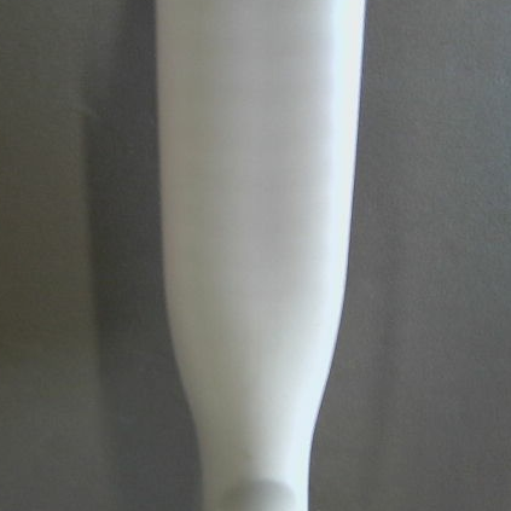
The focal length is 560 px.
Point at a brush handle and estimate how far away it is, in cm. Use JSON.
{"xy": [260, 38], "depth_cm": 10.7}
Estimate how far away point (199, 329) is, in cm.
11.0
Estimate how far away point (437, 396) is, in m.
0.197
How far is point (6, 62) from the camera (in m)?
0.181
